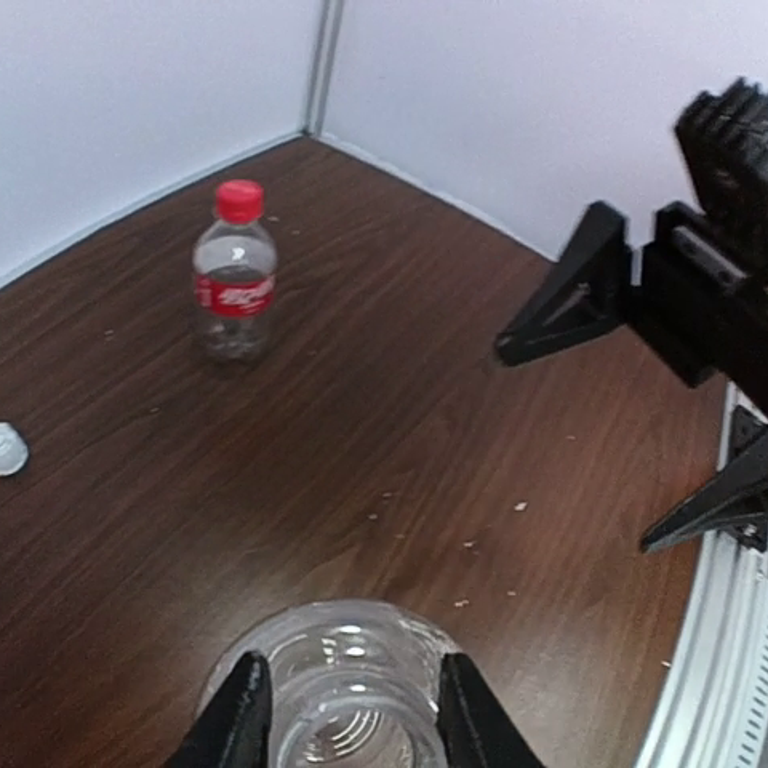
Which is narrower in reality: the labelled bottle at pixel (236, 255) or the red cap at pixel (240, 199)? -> the red cap
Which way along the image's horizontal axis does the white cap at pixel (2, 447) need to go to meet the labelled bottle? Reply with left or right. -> right
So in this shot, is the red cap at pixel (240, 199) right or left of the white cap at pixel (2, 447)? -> right
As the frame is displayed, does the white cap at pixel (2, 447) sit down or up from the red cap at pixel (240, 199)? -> down
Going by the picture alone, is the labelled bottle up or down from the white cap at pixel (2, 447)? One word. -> up
